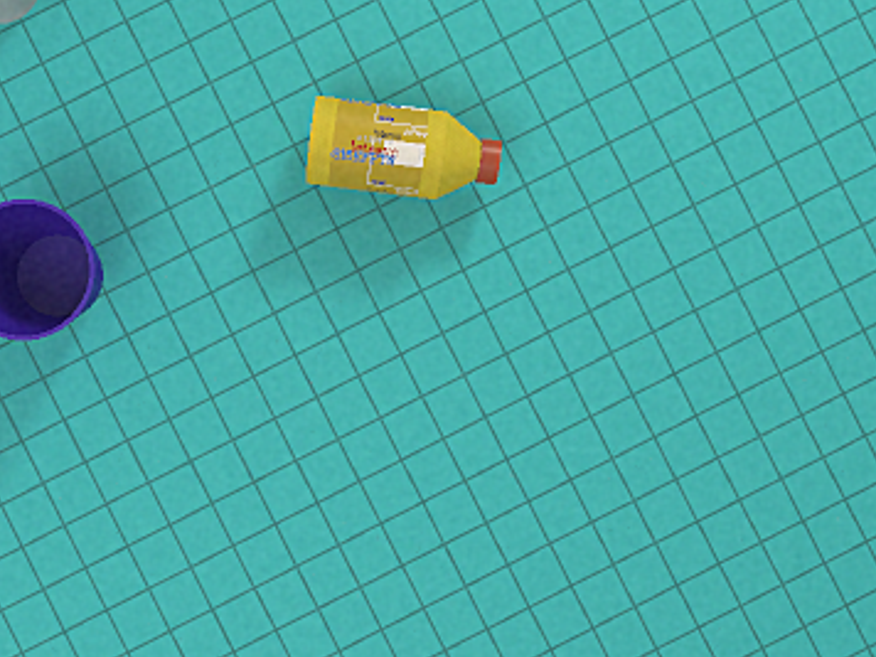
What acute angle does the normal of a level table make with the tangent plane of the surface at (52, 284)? 90 deg
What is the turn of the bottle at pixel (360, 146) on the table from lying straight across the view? 7 deg
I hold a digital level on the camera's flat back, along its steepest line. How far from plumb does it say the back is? 86 deg
